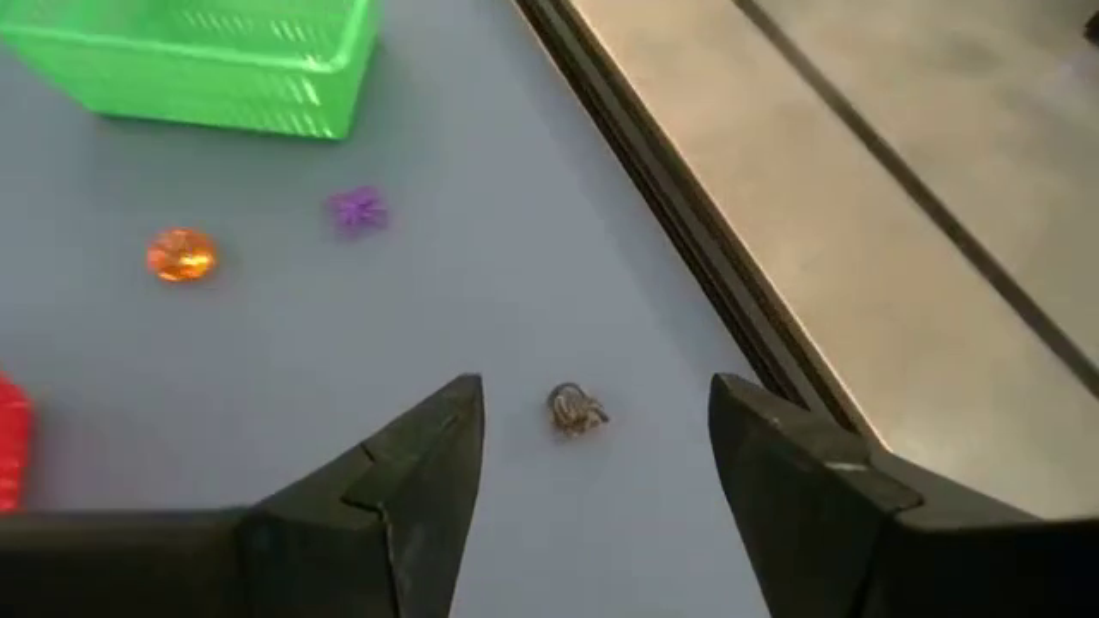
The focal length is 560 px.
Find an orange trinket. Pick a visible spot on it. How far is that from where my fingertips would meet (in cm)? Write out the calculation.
Where the fingertips would meet: pixel (600, 400), depth ≈ 10.9 cm
Orange trinket: pixel (181, 256), depth ≈ 24.2 cm
Ahead = object depth - fingertip depth = 24.2 - 10.9 = 13.3 cm
Right of the fingertips ≈ -17.0 cm
Down from the fingertips ≈ -4.0 cm
Distance = sqrt(ahead^2 + right^2 + down^2) = sqrt(13.3^2 + (-17.0)^2 + (-4.0)^2) = 22.0 cm
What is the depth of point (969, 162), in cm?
149.3
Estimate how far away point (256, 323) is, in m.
0.24
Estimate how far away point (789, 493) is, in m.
0.08
